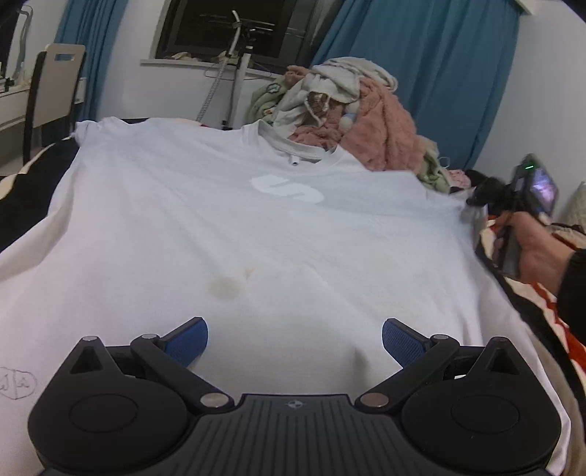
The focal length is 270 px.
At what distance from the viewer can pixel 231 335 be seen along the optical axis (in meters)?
0.154

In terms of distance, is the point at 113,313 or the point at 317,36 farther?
the point at 317,36

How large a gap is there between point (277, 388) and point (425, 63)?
6.397 feet

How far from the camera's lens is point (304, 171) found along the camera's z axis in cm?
46.6

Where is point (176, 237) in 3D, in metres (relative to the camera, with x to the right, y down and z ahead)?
(-0.095, -0.014, 0.206)

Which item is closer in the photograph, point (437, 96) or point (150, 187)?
point (150, 187)

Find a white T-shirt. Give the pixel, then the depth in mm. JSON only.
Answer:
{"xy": [263, 227], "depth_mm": 254}

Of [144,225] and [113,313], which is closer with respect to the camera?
[113,313]

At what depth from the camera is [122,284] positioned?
15.5cm

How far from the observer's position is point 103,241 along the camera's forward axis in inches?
7.09

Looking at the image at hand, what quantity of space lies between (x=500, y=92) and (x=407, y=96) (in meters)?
0.879

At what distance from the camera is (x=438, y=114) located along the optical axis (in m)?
1.486

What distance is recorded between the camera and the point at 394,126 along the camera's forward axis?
1.030 m

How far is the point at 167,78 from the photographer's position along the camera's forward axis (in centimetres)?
121.4

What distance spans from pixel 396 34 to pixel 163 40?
55.51 inches

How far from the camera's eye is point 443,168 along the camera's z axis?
50.89 inches

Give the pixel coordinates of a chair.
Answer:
(54, 88)

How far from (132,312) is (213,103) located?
142.4 centimetres

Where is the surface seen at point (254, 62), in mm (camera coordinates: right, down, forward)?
(-240, -1159, 1321)
